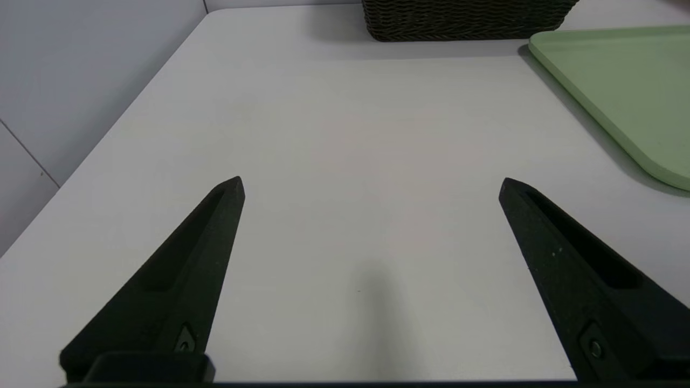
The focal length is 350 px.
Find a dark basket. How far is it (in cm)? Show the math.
Pixel: (403, 20)
Edge pixels: (366, 20), (563, 20)
Size in pixels = 563 - 366 = 197 px
Actual size ≈ 23.4 cm
Distance from the camera = focal length * actual size / size in pixels = 350 * 23.4 / 197 = 41.6 cm
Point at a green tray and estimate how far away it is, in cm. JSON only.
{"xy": [621, 68], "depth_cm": 36.0}
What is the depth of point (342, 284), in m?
0.197
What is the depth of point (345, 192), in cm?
24.9
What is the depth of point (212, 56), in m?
0.429
